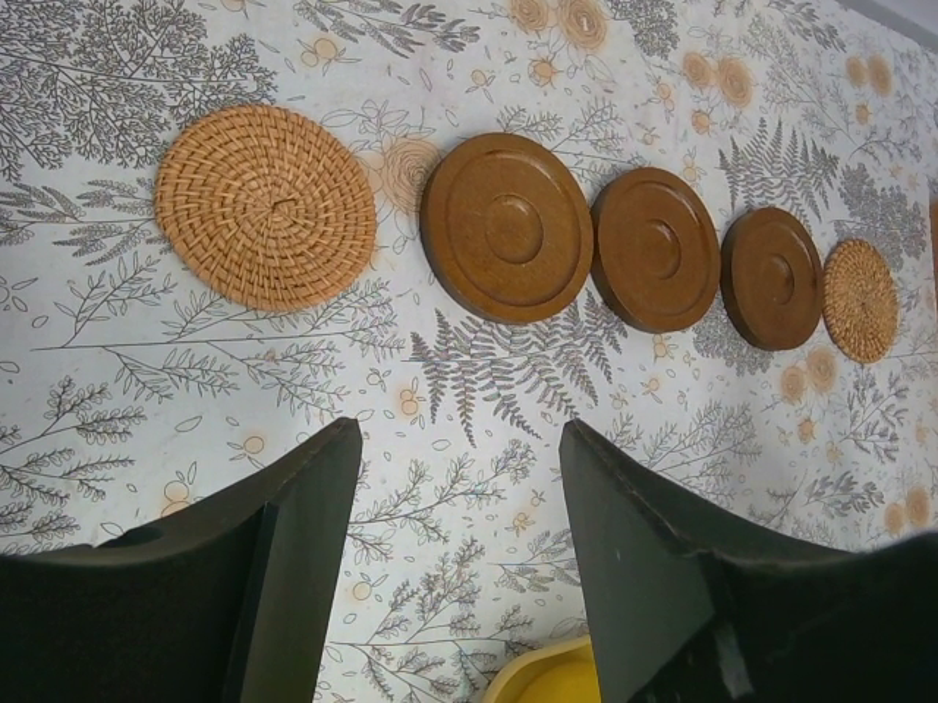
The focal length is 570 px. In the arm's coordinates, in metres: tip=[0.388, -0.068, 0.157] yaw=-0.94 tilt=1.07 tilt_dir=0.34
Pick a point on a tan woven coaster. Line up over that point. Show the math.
Tan woven coaster: pixel (266, 204)
Going straight down, the gripper lands at: (324, 428)
Error right in the image ≈ -0.033 m
Error up in the image ≈ 0.104 m
Image right, in the arm's axes = (cos(yaw), sin(yaw)) = (cos(-0.94), sin(-0.94)) = (0.590, -0.808)
Image up, in the arm's axes = (-sin(yaw), cos(yaw)) = (0.808, 0.590)
Move = error right × image right + error up × image up = -0.033 × (0.590, -0.808) + 0.104 × (0.808, 0.590) = (0.065, 0.088) m
New position = tip + move = (0.388, -0.068) + (0.065, 0.088) = (0.453, 0.020) m
Length of the move = √(0.065² + 0.088²) = 0.109 m
Lined up before moving (within 0.02 m)? 0.109 ≥ 0.02, so no
